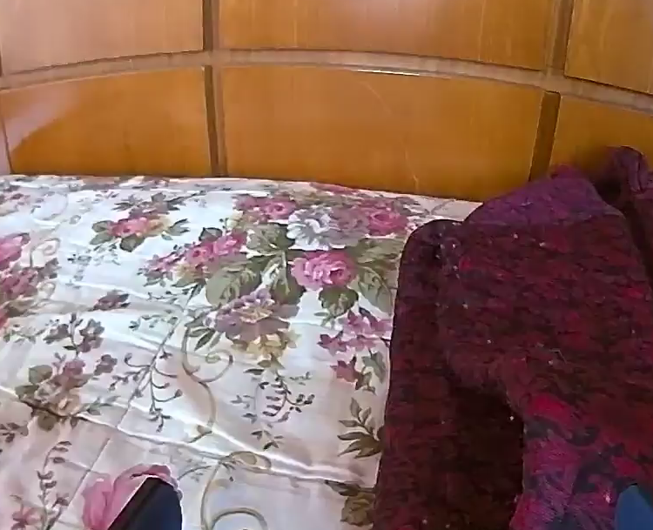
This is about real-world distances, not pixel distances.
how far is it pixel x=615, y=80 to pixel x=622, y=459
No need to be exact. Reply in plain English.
Approximately 492 millimeters.
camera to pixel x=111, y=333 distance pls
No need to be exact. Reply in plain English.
Somewhere near 368 millimeters.
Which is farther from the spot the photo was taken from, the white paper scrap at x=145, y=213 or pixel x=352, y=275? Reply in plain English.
There isn't a white paper scrap in this view.
